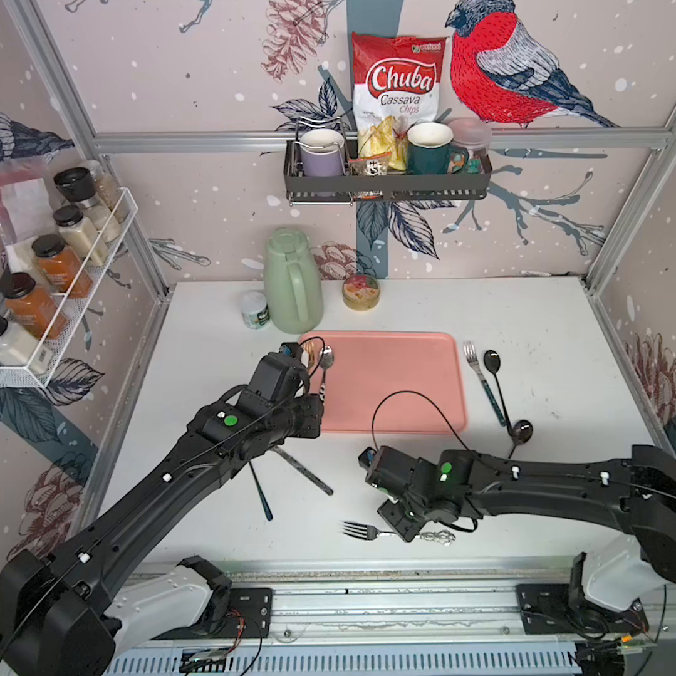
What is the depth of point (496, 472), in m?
0.554
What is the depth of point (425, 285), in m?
1.238
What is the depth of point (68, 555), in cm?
41.4
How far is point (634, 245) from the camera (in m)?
1.129
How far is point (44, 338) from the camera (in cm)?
66.0
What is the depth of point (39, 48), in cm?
79.5
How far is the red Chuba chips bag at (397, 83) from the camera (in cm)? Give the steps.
Endpoints: (352, 83), (442, 83)
True size ≈ 17.1 cm
Size in pixels = 442 - 352 = 90 px
Focal length ≈ 460 px
Depth = focal length * true size / size in pixels = 460 * 17.1 / 90 = 87.4 cm
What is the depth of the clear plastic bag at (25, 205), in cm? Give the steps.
Endpoints: (19, 158), (31, 252)
True size ≈ 14.7 cm
Size in pixels = sqrt((31 - 19)^2 + (252 - 158)^2) = 95 px
Depth = focal length * true size / size in pixels = 460 * 14.7 / 95 = 71.2 cm
